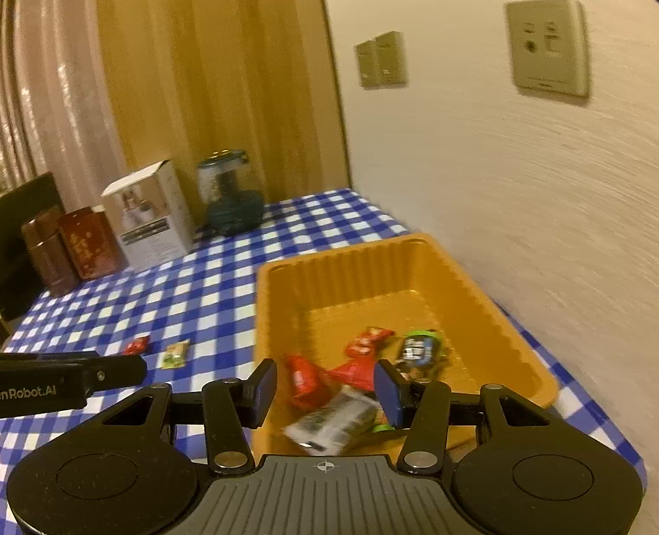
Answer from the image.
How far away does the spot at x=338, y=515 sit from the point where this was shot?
~1.6 inches

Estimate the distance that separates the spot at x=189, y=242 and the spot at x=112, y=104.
~14.9 inches

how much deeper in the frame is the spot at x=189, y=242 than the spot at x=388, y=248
~9.5 inches

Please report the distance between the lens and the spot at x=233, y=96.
~24.3 inches

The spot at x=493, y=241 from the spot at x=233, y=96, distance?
~23.4 inches

